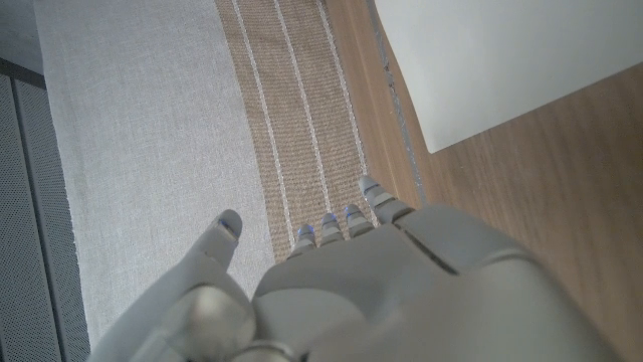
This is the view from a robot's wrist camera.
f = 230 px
Operator: Is the camera more than 300 mm away from the surface at (265, 191)? Format: JSON
Robot: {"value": true}
Operator: The surface at (563, 165) or the surface at (122, 191), farther from camera? Format: JSON
Robot: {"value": "surface at (122, 191)"}
Operator: How far back from the lens is the surface at (381, 152)? In millimeters, please. Format: JSON
Robot: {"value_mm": 417}
